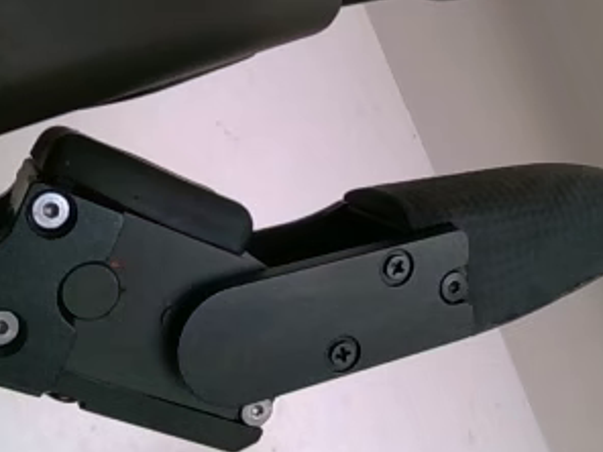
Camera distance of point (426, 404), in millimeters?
around 396 millimeters
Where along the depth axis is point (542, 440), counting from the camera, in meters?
around 0.513 meters
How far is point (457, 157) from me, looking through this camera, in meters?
around 0.548 meters
